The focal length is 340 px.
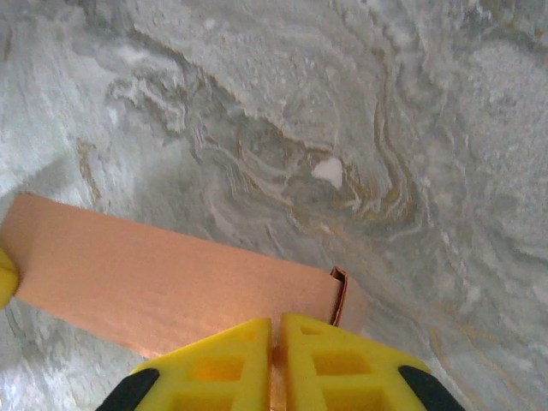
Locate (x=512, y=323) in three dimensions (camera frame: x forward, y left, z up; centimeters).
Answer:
(16.2, -11.6, -5.8)

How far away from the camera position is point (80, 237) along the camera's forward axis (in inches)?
5.08

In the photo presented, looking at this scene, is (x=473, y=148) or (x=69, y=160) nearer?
(x=473, y=148)

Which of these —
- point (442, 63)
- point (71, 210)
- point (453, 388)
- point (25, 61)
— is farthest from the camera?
point (25, 61)

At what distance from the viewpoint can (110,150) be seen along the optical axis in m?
0.281

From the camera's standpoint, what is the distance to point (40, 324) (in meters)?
0.251

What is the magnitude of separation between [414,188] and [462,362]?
0.094 meters

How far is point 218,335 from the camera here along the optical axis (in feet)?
0.261

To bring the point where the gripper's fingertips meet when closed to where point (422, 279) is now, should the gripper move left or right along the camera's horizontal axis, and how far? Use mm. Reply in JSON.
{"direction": "right", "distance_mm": 79}

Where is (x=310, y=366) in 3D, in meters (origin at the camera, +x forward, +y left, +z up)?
(0.065, -0.007, -0.031)

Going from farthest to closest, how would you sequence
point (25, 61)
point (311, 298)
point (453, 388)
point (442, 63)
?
point (25, 61) → point (442, 63) → point (453, 388) → point (311, 298)

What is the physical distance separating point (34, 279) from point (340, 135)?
0.591 ft

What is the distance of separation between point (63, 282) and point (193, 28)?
0.250 m

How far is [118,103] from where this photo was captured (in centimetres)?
29.5

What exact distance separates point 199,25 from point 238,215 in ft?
0.600

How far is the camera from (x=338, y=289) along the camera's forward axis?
0.097 metres

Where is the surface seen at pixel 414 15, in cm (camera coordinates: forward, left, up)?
(22.8, -9.6, 13.1)

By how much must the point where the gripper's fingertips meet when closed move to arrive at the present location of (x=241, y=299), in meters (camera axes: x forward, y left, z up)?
(0.010, 0.012, 0.007)

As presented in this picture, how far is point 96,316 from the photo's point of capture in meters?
0.117

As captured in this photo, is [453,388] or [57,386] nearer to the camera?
[453,388]

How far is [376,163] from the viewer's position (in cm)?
20.7

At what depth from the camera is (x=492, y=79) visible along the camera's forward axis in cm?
19.9

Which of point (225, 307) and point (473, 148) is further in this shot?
point (473, 148)

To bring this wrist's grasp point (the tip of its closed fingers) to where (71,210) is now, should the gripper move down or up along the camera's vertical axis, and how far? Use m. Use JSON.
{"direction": "up", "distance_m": 0.034}

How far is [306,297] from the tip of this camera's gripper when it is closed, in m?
0.013

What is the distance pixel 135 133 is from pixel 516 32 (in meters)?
0.278

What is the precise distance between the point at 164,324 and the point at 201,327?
0.044 feet
